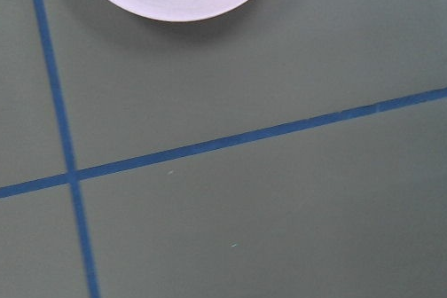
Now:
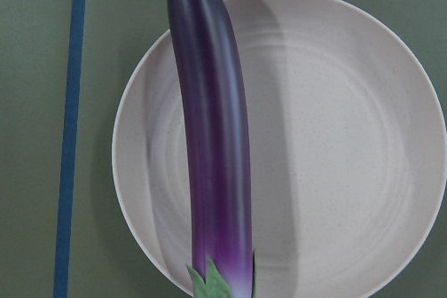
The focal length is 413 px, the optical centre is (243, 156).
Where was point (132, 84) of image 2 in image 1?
out of view
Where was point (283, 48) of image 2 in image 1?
out of view
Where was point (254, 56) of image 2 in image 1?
out of view
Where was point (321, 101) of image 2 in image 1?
out of view
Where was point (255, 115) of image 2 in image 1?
out of view
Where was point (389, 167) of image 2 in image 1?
out of view
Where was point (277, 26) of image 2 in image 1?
out of view
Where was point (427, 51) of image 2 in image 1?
out of view
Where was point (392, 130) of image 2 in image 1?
out of view
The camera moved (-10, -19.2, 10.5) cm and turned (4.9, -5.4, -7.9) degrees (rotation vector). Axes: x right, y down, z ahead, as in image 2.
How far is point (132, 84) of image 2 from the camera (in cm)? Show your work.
Match in image 1: out of view, so can't triangulate
Estimated depth ~ 28.2 cm
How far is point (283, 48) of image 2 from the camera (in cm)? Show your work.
Match in image 1: out of view, so can't triangulate
Estimated depth ~ 31.0 cm
